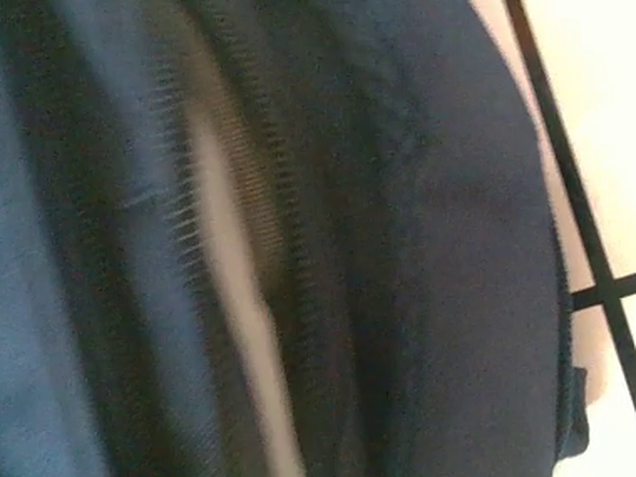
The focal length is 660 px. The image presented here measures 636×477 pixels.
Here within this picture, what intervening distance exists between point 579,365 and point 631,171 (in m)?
0.04

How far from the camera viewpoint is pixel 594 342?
13.0 cm

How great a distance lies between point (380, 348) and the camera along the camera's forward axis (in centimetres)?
9.3

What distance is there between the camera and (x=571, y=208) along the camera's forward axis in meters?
0.14

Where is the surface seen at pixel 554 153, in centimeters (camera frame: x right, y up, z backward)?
(5.0, 1.8, -13.9)

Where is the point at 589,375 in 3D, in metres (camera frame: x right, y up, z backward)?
(0.056, -0.028, -0.130)

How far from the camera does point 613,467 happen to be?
125 mm

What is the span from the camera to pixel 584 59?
0.14 meters

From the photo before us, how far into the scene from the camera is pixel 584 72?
0.14 metres

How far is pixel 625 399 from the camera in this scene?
12.6 centimetres

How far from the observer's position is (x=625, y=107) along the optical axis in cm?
13.2

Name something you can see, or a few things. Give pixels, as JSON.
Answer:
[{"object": "backpack", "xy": [451, 317]}]
